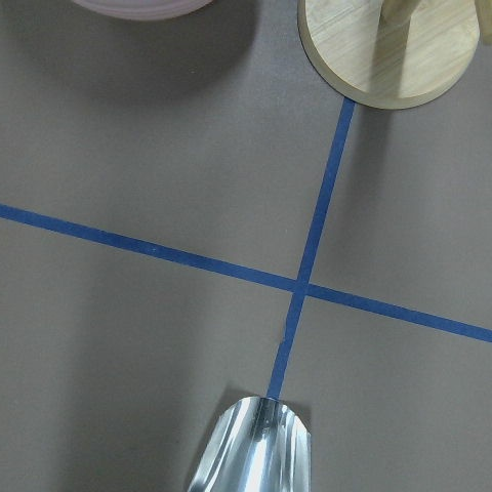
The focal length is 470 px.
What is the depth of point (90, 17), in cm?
37.2
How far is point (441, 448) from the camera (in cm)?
38.0
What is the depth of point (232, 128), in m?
0.377
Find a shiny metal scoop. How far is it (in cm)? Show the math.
Pixel: (258, 446)
Edge pixels: (208, 444), (310, 444)
Size in the image = 310 - 208 = 102 px
Actual size ≈ 7.6 cm
Depth = focal length · actual size / size in the image = 470 · 7.6 / 102 = 35.0 cm
